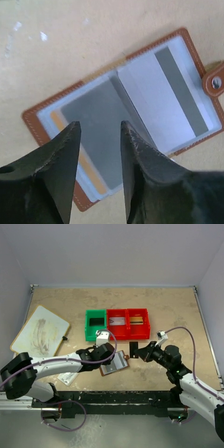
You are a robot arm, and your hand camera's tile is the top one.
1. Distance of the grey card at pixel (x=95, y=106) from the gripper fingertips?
~0.051 meters
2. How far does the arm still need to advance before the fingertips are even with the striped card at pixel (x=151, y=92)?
~0.052 meters
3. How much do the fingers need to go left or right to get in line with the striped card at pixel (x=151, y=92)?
right: 0.043 meters
